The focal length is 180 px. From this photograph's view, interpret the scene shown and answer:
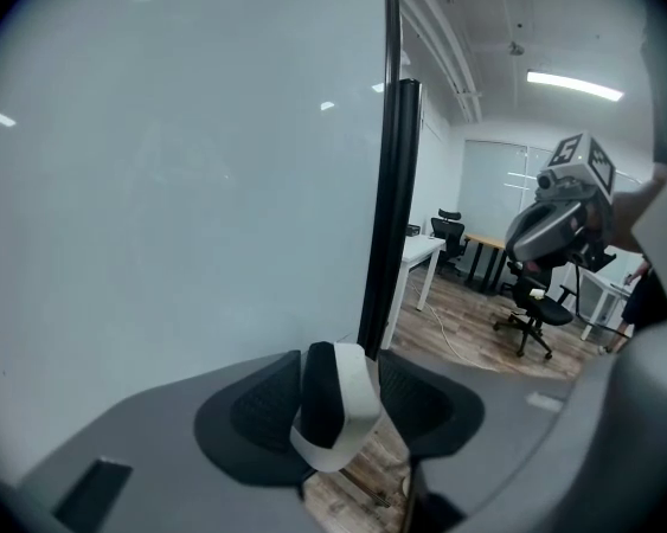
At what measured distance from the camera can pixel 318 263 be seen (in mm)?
104

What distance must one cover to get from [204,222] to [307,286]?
0.064 metres

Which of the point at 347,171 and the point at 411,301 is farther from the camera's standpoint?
the point at 411,301

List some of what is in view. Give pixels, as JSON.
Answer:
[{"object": "whiteboard", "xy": [168, 198]}, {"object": "eraser", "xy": [332, 418]}]

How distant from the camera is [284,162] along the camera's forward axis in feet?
0.230

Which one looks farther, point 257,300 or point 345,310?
point 345,310

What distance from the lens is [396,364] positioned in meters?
0.077

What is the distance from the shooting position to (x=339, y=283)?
12.6cm

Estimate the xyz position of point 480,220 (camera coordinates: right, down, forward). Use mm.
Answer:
(2521, -782, 2507)

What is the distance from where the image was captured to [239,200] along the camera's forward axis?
0.206 ft

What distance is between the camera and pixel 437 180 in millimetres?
2320

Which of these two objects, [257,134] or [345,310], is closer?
[257,134]

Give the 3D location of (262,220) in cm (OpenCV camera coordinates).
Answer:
(-3.0, -1.9, 7.2)

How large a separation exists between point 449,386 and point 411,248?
1260 mm

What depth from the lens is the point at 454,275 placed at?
2693mm

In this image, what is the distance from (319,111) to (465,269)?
3471mm

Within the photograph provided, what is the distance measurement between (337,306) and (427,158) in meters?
2.643

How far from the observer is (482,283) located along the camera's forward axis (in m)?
2.201
